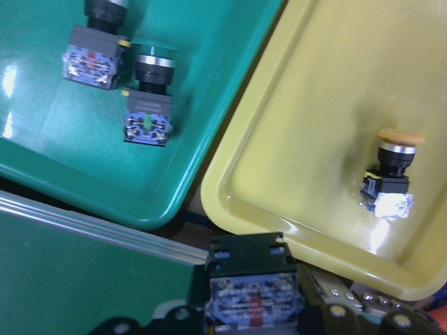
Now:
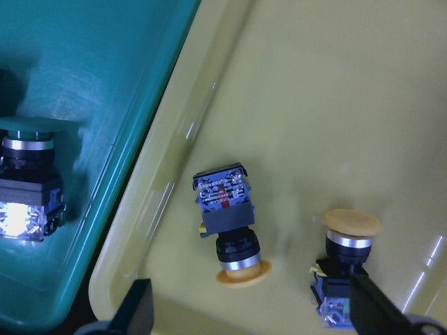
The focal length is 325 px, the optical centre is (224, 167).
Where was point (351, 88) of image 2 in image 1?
[403, 33]
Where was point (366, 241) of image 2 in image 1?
[413, 149]
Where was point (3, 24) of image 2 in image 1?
out of view
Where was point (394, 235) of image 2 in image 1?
[421, 151]
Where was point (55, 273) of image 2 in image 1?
[158, 181]
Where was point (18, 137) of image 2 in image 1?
[151, 53]
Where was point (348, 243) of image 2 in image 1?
[399, 150]
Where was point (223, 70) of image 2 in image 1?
[311, 11]
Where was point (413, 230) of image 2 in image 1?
[434, 148]
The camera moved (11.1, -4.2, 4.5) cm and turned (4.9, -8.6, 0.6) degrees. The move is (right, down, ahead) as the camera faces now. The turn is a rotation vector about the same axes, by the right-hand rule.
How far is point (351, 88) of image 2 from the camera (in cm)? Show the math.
Same point in image 1: (403, 33)
Lens distortion: small
Without the rotation = (403, 33) rotated by (-4.9, 8.6, -0.6) degrees = (464, 51)
Shift in x = 464 - 351 = 113 px
Pixels from centre = 464 - 224 = 240 px
Depth = (focal length * move right - pixels from centre * move ahead) / shift = (325 * 11.1 - 240 * 4.5) / 113 = (3607.5 - 1080) / 113 = 2527.5 / 113 = 22.4 cm
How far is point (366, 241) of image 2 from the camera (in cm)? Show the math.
Same point in image 1: (413, 149)
Lens distortion: small
Without the rotation = (413, 149) rotated by (-4.9, 8.6, -0.6) degrees = (485, 174)
Shift in x = 485 - 366 = 119 px
Pixels from centre = 485 - 224 = 261 px
Depth = (focal length * move right - pixels from centre * move ahead) / shift = (325 * 11.1 - 261 * 4.5) / 119 = (3607.5 - 1174.5) / 119 = 2433 / 119 = 20.4 cm
